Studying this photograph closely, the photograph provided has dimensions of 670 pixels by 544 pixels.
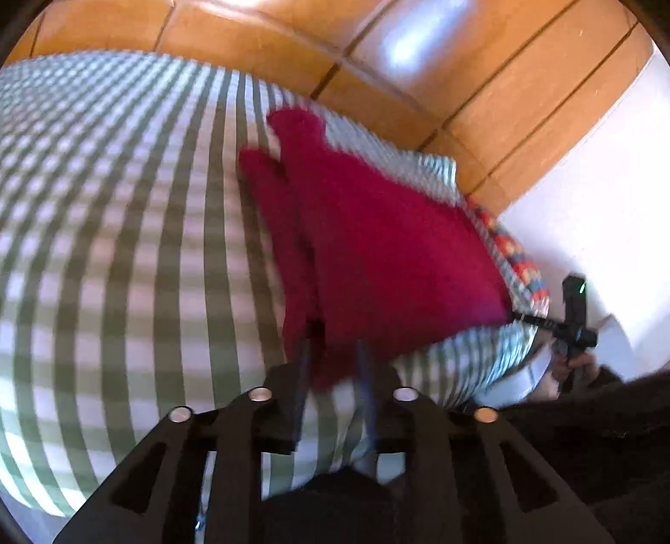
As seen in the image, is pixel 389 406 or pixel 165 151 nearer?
pixel 389 406

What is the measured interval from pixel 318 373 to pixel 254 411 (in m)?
0.09

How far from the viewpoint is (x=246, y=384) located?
0.408 ft

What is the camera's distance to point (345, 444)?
14.3 cm

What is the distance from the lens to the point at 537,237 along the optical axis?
3.522 ft

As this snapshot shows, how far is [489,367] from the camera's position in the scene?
32.5 cm

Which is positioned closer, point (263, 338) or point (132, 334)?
point (132, 334)

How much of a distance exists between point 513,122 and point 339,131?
73.4cm

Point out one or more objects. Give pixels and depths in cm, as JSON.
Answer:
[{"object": "checked bed cover", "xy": [119, 251], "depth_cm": 11.7}]

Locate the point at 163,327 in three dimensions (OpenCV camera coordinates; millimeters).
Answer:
(-87, 28, 113)

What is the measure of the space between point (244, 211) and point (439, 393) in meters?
0.23

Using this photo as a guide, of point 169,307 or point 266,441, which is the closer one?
point 266,441

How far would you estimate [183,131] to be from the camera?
21.2 cm

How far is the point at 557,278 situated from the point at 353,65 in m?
1.31

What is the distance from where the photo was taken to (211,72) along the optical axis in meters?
0.33

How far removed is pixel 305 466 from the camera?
0.12 m

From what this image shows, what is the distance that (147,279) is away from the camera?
0.12 meters

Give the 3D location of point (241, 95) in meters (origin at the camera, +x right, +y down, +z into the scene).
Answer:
(-0.145, -0.277, 0.332)
